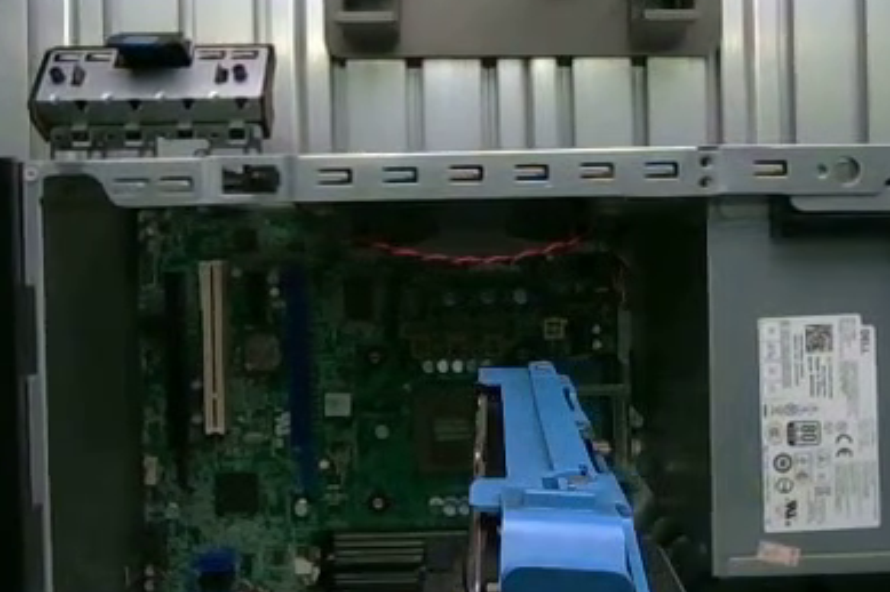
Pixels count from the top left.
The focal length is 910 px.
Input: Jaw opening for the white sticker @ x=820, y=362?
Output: 1.6 inches
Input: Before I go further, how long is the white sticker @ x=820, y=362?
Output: 3.0 inches
